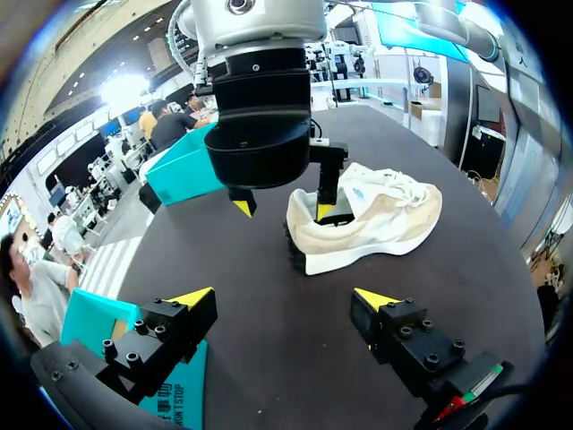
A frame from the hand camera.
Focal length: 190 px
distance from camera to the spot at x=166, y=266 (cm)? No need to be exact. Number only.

36

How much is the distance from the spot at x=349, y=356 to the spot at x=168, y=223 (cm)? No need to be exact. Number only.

54

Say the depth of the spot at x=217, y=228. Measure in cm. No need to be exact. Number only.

41

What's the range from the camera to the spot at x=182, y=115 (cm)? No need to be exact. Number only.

149

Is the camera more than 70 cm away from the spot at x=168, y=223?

no

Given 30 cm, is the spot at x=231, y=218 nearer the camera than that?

no

